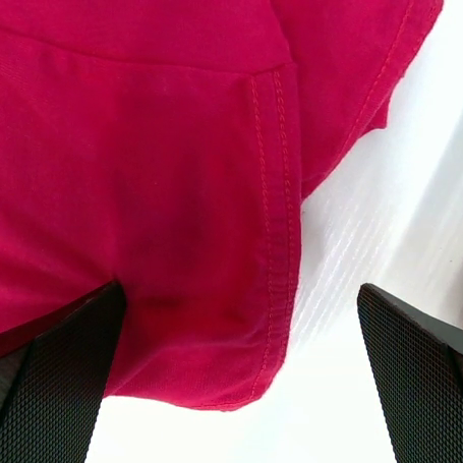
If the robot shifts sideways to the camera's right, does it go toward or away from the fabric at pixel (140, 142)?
away from
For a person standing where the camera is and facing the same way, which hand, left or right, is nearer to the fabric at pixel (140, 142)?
left
